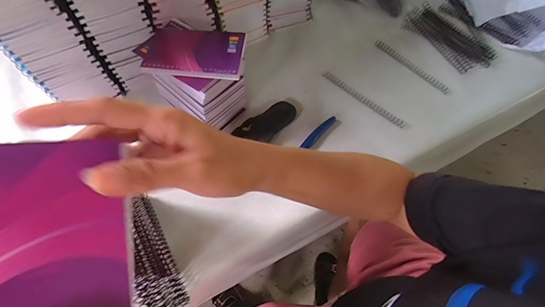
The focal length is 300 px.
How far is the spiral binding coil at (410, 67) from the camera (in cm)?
55.8
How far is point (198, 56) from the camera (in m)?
0.42
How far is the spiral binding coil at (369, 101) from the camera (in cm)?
52.4
